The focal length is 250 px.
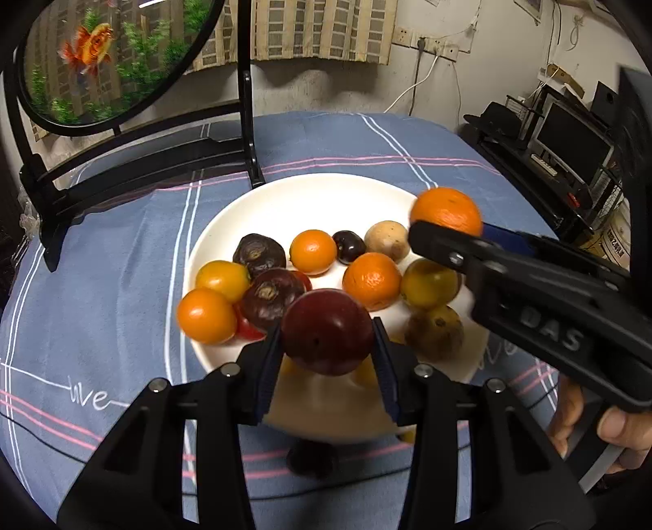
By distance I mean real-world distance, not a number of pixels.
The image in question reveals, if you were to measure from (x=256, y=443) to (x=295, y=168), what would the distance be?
30.5cm

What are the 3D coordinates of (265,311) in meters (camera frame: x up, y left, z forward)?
(-0.031, 0.036, 0.144)

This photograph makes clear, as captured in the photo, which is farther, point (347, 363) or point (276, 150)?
point (276, 150)

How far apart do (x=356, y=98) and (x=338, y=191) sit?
2.676ft

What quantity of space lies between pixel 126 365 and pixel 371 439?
19.8 cm

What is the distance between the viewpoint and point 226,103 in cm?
23.9

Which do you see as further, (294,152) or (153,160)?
(294,152)

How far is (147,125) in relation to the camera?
21.0cm

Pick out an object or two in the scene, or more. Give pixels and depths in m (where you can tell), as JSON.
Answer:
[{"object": "dark fruit", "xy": [311, 459], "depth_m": 0.114}, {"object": "mandarin", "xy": [446, 210], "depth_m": 0.122}, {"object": "white plate", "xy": [309, 196], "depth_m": 0.262}, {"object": "round goldfish panel", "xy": [93, 61]}, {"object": "dark red plum", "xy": [326, 330], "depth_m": 0.094}]

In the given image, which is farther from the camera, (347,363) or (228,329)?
(228,329)

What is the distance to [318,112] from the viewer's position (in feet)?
1.434

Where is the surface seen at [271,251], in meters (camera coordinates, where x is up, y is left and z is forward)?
(0.006, 0.044, 0.201)

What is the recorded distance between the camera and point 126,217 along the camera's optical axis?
0.250 m

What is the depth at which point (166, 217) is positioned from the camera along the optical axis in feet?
0.841

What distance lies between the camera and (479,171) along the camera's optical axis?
349 mm

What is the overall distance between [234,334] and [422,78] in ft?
3.736

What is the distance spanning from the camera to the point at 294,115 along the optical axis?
16.84 inches

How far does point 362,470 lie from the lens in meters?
0.126
